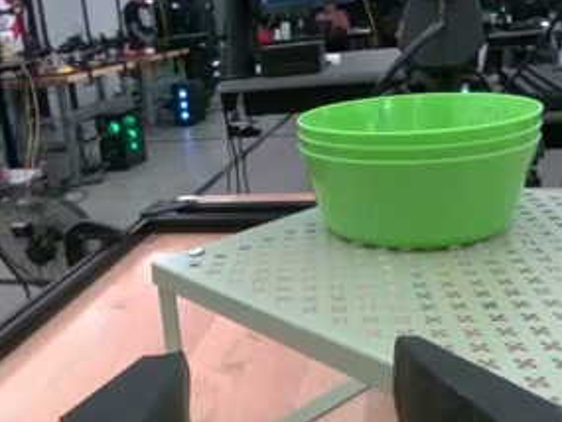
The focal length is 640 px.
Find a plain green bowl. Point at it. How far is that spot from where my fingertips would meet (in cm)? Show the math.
Where the fingertips would meet: pixel (285, 360), depth ≈ 11.0 cm
Plain green bowl: pixel (399, 204), depth ≈ 28.6 cm
Ahead = object depth - fingertip depth = 28.6 - 11.0 = 17.6 cm
Right of the fingertips ≈ 6.7 cm
Down from the fingertips ≈ -3.9 cm
Total distance = √(ahead² + right² + down²) = √(17.6² + 6.7² + (-3.9)²) = 19.2 cm
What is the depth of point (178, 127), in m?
5.780
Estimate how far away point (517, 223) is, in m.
0.323
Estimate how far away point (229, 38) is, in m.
1.108
